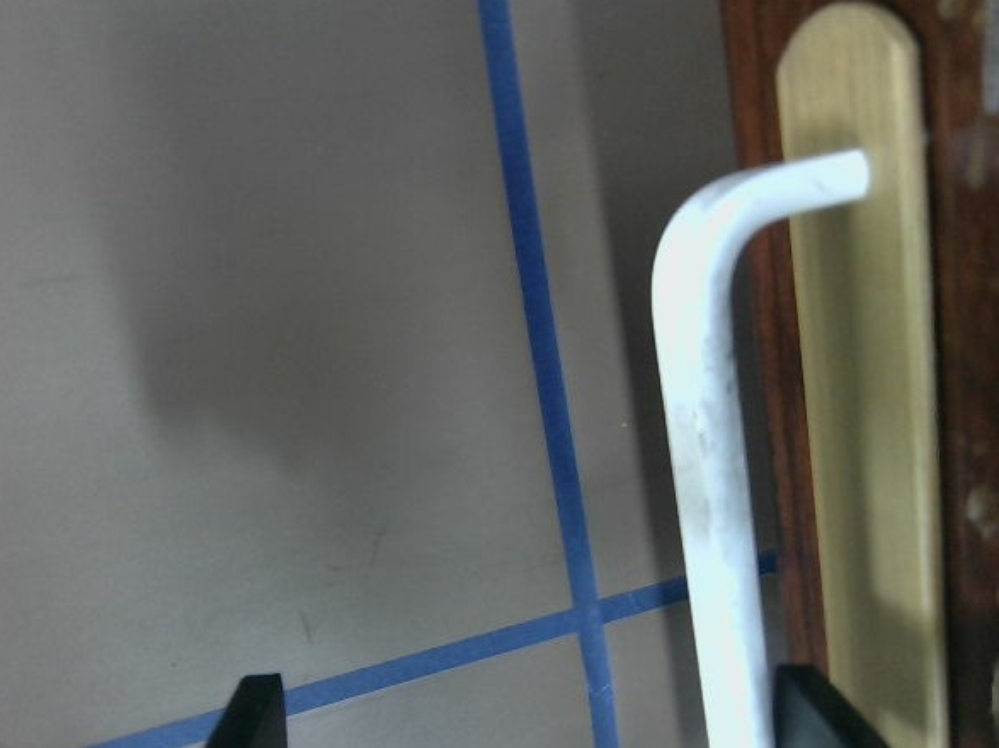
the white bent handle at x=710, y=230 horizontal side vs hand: right
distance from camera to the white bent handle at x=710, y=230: 0.134 m
